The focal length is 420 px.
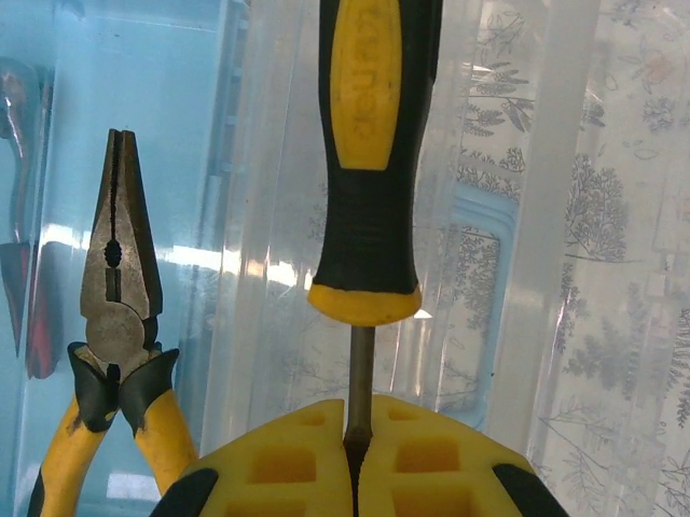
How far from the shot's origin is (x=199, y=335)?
0.211 meters

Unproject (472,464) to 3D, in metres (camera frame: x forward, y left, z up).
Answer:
(0.063, -0.019, -0.031)

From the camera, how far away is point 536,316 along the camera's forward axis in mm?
207

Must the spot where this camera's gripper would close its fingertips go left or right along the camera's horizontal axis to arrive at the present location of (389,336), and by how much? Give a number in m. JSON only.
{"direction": "right", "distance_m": 0.019}

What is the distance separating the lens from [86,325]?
4.91 inches

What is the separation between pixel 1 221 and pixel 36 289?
0.125 feet

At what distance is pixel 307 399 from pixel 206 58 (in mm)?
174

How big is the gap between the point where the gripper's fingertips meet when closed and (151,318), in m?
0.073

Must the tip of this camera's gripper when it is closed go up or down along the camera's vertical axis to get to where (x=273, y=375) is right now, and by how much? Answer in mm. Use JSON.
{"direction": "down", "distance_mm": 23}

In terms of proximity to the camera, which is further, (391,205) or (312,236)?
(312,236)

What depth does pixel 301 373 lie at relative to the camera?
0.211 metres

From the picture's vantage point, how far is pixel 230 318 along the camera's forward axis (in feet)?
0.689

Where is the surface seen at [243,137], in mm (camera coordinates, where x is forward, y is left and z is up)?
(204, 51, 59)

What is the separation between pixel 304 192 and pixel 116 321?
107 mm

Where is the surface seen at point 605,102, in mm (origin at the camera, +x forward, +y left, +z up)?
(201, -124, 75)

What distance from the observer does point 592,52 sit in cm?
19.9

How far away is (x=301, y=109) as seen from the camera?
20.4 cm

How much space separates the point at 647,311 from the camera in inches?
8.10

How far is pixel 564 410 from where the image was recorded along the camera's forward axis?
8.23 inches

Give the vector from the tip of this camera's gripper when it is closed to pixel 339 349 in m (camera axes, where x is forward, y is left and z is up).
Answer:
(0.117, 0.006, -0.010)

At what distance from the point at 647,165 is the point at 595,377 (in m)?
0.107

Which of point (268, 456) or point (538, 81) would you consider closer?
point (268, 456)

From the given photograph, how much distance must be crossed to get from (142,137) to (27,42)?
2.82 inches

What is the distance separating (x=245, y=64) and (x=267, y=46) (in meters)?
0.014
